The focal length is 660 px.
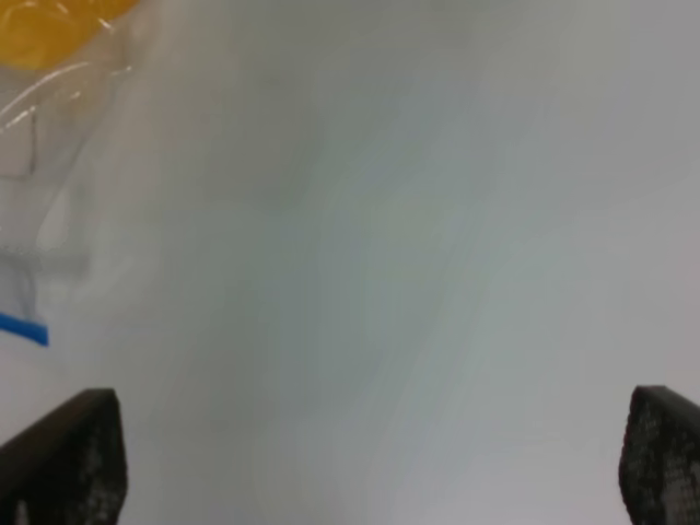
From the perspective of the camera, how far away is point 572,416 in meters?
0.331

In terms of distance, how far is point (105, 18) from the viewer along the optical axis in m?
0.339

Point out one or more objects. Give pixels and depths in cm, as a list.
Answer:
- zipper strip [22,326]: 32.4 cm
- yellow fruit [55,24]: 32.1 cm

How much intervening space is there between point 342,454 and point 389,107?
179mm

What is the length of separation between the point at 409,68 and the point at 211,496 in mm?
239

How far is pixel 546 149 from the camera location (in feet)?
1.149

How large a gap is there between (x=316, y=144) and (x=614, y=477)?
22.3cm

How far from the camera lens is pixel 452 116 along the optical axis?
0.350 meters

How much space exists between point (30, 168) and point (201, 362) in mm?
130

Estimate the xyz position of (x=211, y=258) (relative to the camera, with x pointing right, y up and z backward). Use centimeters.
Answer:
(-6.9, 0.4, -33.3)

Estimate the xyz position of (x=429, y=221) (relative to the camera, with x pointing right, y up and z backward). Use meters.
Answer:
(0.042, 0.024, -0.342)

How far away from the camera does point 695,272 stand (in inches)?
13.59

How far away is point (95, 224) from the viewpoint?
33.2 centimetres

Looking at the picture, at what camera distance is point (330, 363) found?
1.077 ft

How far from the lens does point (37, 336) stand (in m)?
0.323
